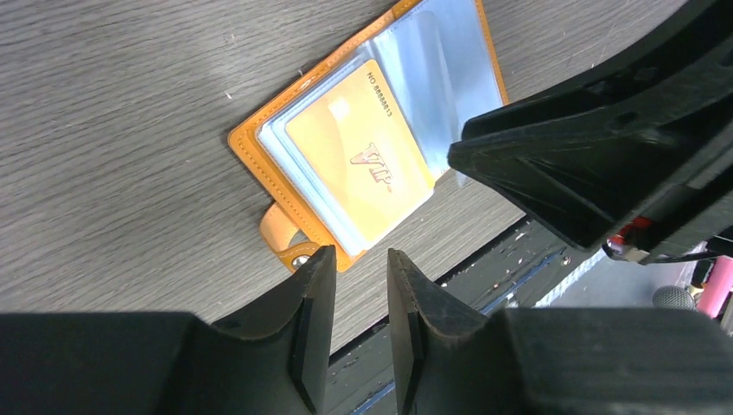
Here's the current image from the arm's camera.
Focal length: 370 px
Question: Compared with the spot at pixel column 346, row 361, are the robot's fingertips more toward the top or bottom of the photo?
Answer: The robot's fingertips are nearer the top of the photo than the spot at pixel column 346, row 361.

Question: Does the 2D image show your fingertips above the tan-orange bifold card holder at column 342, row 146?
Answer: No.

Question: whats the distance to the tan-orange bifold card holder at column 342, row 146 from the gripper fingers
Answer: The gap is 2.4 in.

